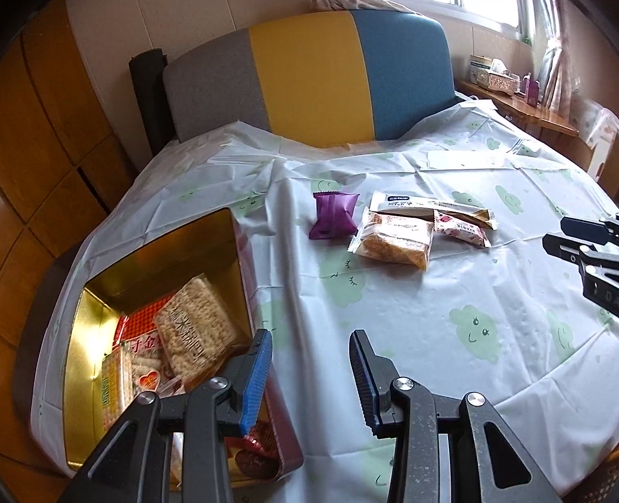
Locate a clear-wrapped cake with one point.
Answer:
[394, 239]

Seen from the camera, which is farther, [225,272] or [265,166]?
[265,166]

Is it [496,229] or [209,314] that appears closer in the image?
[209,314]

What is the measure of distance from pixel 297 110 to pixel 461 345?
0.861 meters

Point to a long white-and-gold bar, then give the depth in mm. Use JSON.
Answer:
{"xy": [428, 205], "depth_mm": 288}

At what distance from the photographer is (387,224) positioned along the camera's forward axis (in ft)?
0.850

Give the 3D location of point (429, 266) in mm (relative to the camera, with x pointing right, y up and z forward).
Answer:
(127, -14, 240)

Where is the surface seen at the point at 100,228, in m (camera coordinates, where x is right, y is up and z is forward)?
(-0.544, 0.072, 0.476)

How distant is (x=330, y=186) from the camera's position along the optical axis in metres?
0.353

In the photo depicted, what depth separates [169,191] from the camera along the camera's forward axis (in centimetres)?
44.8

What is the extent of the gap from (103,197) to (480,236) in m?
1.355

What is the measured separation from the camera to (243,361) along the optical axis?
0.289ft

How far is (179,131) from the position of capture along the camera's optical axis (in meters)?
0.803

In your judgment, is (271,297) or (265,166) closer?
(271,297)

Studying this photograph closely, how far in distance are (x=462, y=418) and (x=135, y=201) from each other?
0.685 metres

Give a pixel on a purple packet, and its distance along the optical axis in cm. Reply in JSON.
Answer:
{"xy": [334, 215], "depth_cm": 27.1}

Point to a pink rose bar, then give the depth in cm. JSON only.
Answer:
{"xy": [461, 229], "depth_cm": 24.6}

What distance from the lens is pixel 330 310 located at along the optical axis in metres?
0.222

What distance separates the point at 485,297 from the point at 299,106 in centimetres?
82.9

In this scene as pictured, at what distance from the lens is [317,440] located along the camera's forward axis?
0.146 metres

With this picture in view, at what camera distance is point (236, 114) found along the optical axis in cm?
78.2

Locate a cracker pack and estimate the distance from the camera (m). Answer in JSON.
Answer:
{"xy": [199, 324], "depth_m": 0.202}
